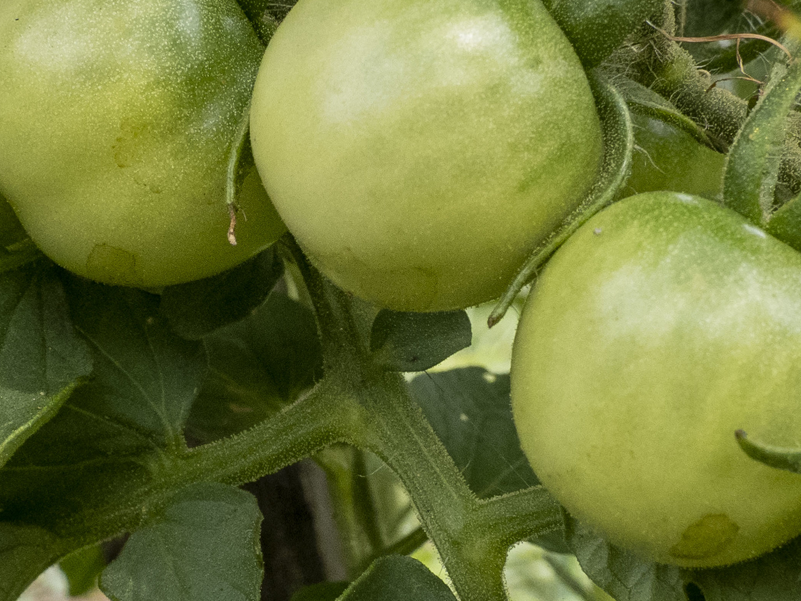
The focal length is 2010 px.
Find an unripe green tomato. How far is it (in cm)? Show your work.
Position in the image: (685, 378)
Edge pixels: (618, 205), (755, 554)
Size in pixels = √((755 − 618)² + (554 − 205)²) = 375 px
Physical size ≈ 5.8 cm
Distance = focal length × physical size / size in pixels = 2010 × 5.8 / 375 = 31.1 cm
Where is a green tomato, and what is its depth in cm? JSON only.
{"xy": [421, 123], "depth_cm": 31.0}
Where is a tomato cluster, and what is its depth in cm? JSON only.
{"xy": [604, 329], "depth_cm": 30.9}
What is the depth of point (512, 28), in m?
0.317
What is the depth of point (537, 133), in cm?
31.6
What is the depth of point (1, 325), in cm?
37.5
